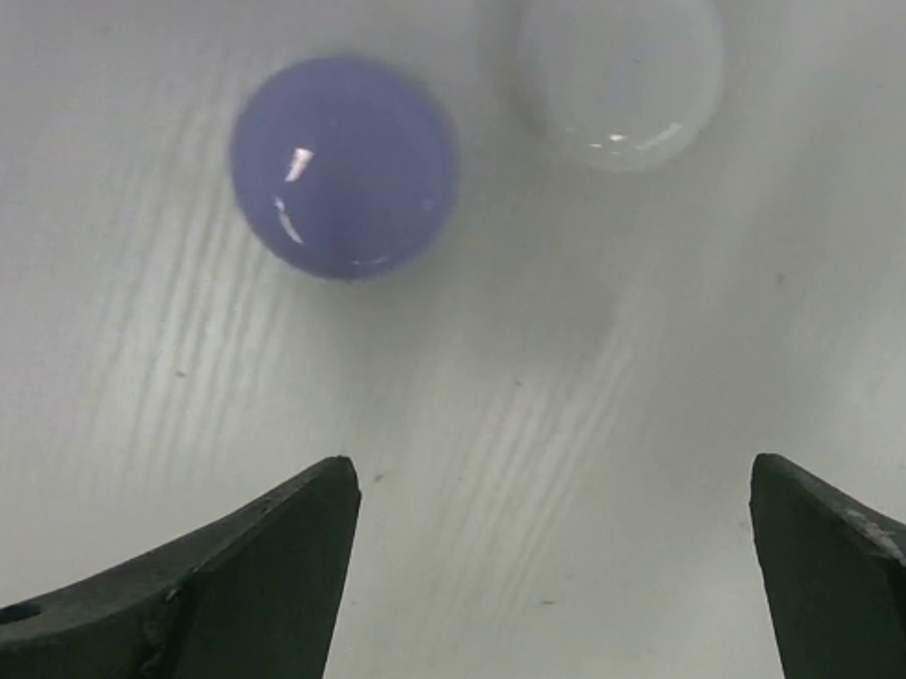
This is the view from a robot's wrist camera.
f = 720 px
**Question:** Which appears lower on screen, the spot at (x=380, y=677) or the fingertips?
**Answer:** The spot at (x=380, y=677).

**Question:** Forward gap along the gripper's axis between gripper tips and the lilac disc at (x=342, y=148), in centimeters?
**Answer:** 6.0 centimeters.

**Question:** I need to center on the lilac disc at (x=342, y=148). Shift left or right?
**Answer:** Left.

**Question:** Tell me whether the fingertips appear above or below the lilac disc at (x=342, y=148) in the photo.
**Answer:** Below.

